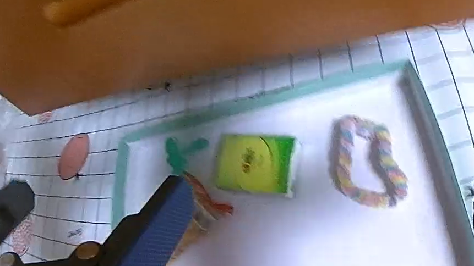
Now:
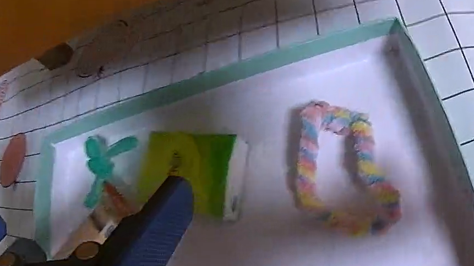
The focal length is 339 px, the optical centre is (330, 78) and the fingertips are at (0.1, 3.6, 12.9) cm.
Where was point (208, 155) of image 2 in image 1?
[276, 151]
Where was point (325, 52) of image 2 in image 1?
[356, 81]
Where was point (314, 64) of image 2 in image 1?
[348, 89]
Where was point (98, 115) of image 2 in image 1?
[171, 121]
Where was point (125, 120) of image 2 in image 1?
[199, 125]
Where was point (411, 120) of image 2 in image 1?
[417, 131]
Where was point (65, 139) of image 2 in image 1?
[139, 139]
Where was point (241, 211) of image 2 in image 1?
[296, 191]
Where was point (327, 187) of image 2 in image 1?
[358, 174]
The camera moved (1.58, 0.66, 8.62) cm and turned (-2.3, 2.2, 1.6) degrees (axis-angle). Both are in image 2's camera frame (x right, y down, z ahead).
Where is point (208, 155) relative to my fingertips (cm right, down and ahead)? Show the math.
Match in image 1: (276, 151)
Lens distortion: too large to triangulate
Estimated depth ≈ 17.7 cm
Right of the camera ≈ -6.8 cm
Down from the camera ≈ 4.3 cm
Offset = (right, down, depth) - fingertips = (-6.8, 4.3, 17.7) - (0.1, 3.6, 12.9) = (-6.9, 0.7, 4.8) cm
Would closing now pinch that exact spot? no
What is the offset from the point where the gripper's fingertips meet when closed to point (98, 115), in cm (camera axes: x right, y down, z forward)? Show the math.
Match in image 1: (171, 121)
Lens distortion: too large to triangulate
Estimated depth ≈ 21.1 cm
Right of the camera ≈ -17.4 cm
Down from the camera ≈ 2.8 cm
Offset = (right, down, depth) - fingertips = (-17.4, 2.8, 21.1) - (0.1, 3.6, 12.9) = (-17.5, -0.8, 8.2) cm
Would closing now pinch that exact spot? no
